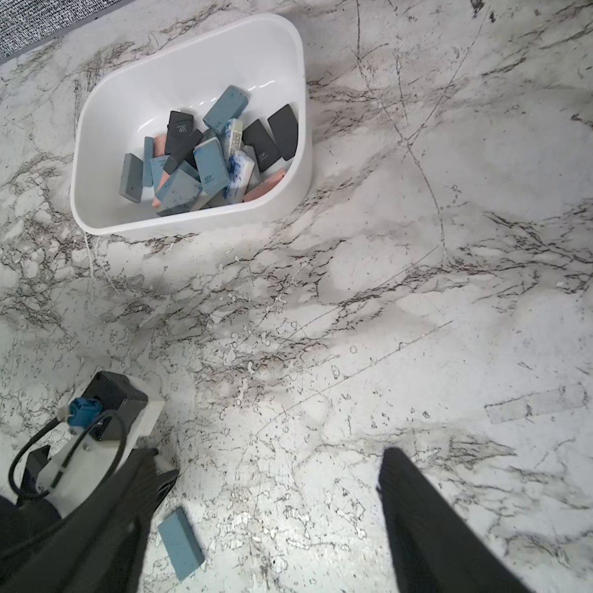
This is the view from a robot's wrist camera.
Input: Required end-effector translation to the white storage box @ <80, 154>?
Output: Left 20.1 cm, up 3.2 cm, forward 31.1 cm
Input: Given the gripper's current pointing direction, how far ahead of the fingertips is the blue eraser @ <181, 542>?
Output: 10.7 cm
Input: how much do i slide the jaws over and up or down so they're lined up on the blue eraser @ <181, 542>
Output: Left 7.7 cm, down 23.7 cm
